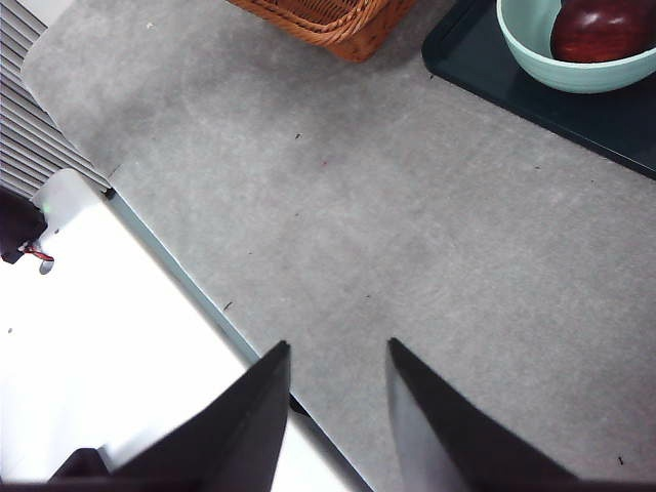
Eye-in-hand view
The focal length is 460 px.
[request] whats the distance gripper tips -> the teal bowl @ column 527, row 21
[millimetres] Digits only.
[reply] 310
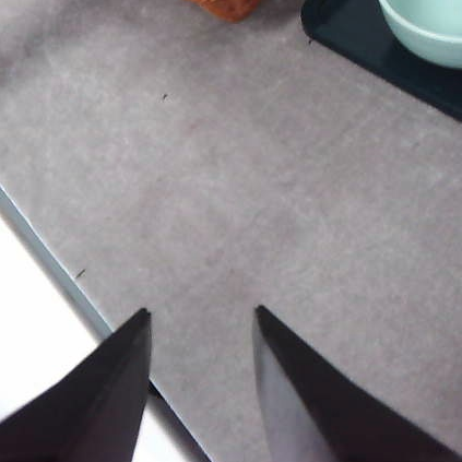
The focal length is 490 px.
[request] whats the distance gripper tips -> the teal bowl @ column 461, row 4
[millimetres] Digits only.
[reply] 332
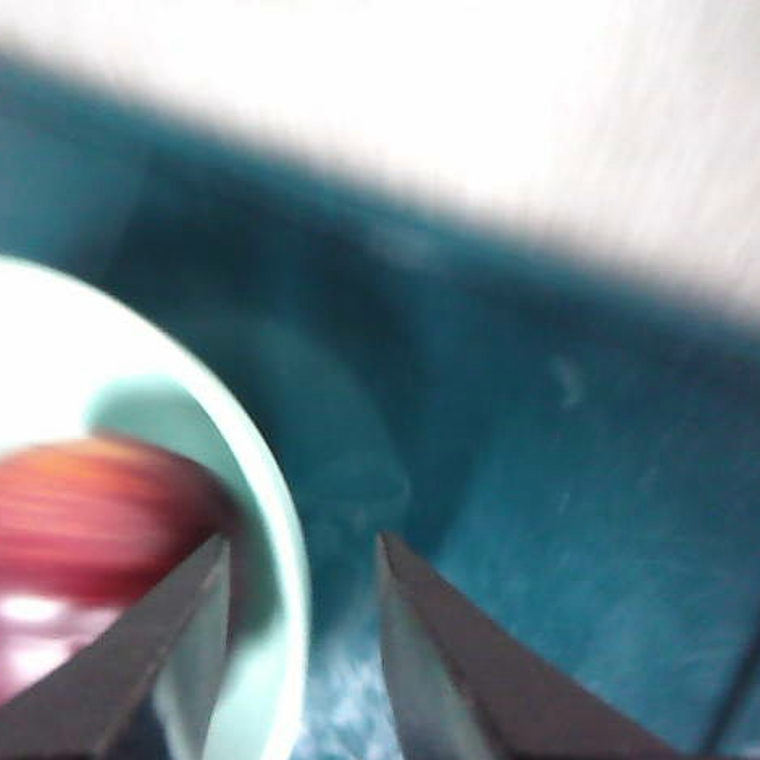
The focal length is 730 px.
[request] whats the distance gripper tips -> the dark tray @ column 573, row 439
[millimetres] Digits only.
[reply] 76
